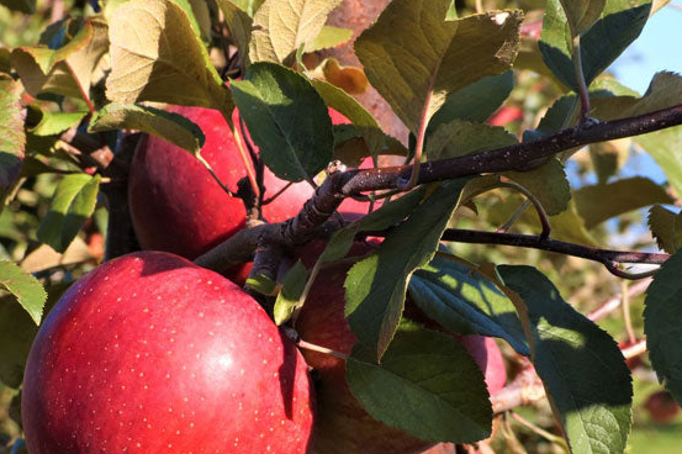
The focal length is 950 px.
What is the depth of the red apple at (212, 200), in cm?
70.7
